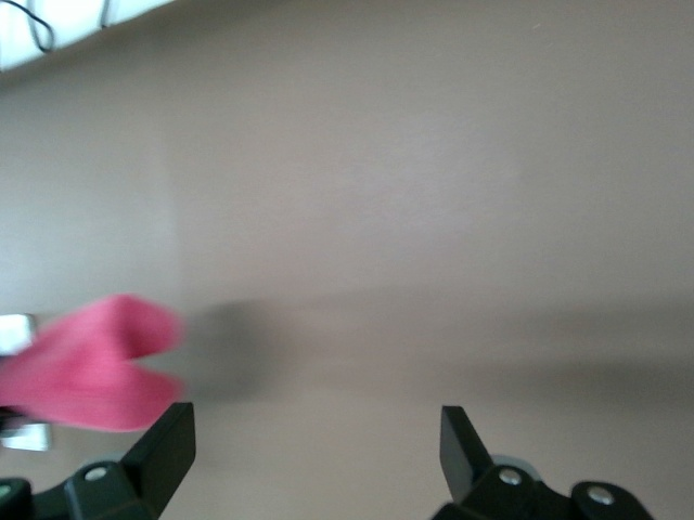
side-to-side offset of the towel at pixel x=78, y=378 from fingertips
Answer in meters. Reply in plain English. 0.235 metres to the left, more or less.
Camera-to-towel range? Answer in meters. Reply in plain English. It's about 0.380 metres away.
